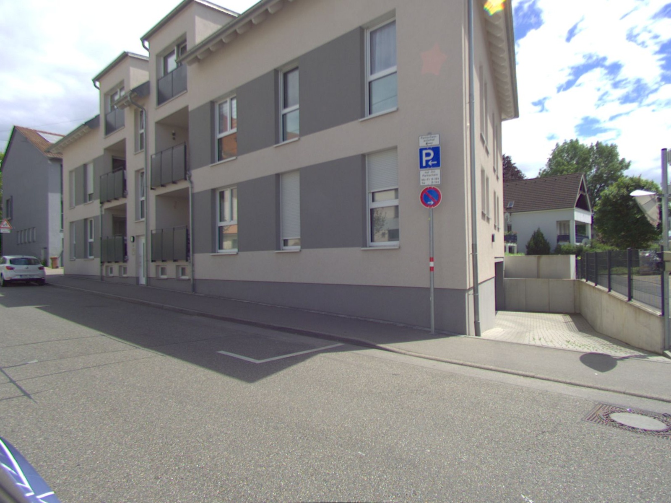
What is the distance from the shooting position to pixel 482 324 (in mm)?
9968

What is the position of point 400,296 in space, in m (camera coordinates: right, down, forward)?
(1.39, 0.93, 8.90)

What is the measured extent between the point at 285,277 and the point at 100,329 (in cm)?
448

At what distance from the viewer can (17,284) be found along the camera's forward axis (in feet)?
71.3

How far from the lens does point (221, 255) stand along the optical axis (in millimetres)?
13626

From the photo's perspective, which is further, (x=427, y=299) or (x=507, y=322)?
(x=507, y=322)

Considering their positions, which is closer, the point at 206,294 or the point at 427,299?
the point at 427,299

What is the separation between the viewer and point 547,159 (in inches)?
2597

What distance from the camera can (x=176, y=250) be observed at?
15405mm

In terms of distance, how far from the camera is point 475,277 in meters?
8.10

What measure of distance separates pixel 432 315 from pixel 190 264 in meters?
9.45

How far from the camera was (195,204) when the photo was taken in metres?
14.7

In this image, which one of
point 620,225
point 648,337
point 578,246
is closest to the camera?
point 648,337

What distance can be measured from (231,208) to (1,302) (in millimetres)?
8168

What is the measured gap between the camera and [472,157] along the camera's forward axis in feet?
26.8

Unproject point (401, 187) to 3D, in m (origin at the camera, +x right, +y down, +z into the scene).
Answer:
(1.42, -1.33, 8.86)

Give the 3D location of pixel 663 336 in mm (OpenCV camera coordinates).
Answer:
(5274, 1327, 6632)

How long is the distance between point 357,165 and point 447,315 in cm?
390

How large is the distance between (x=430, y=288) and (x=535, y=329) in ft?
24.0

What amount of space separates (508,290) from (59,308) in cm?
1756

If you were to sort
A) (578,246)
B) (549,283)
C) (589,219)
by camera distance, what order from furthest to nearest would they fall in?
(589,219), (578,246), (549,283)

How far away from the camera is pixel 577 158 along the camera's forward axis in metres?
64.8

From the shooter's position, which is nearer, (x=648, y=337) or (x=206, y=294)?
(x=648, y=337)
